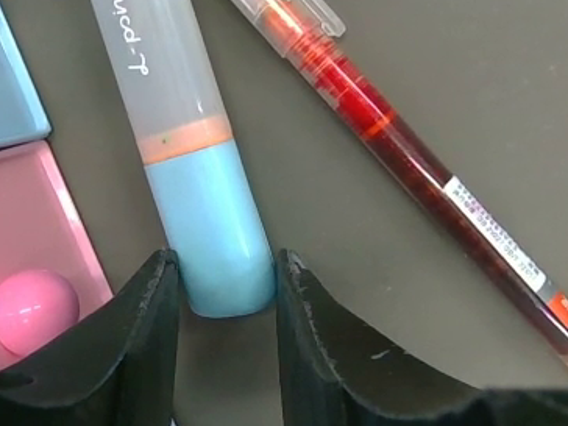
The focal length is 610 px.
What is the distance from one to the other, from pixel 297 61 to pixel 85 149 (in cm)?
6.2

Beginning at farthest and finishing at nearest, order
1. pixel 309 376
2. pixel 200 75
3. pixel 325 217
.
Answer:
1. pixel 325 217
2. pixel 200 75
3. pixel 309 376

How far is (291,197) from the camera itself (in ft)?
0.492

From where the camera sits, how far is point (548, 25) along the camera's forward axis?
130mm

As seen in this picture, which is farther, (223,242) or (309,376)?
(223,242)

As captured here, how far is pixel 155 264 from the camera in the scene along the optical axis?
134mm

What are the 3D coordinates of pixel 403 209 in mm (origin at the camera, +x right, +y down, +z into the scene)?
(27, -1, 145)

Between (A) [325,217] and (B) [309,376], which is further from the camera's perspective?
(A) [325,217]

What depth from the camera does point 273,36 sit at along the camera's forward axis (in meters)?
0.136

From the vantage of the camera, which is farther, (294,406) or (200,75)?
(200,75)

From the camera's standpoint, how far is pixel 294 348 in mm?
98

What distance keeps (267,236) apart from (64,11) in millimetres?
77

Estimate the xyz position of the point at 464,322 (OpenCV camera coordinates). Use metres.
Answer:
(0.042, 0.026, 0.149)

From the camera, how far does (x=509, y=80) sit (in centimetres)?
13.4

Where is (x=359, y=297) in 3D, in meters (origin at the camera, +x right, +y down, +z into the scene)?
(0.018, 0.020, 0.153)

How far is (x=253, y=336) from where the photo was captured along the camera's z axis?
16.1 cm

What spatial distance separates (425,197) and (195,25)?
63 mm

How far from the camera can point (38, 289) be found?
0.399 ft

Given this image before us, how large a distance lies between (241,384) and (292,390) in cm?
6.7

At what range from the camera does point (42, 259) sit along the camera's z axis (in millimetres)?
138

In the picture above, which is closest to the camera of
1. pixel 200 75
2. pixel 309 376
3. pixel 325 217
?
pixel 309 376

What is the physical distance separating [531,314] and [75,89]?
0.122m
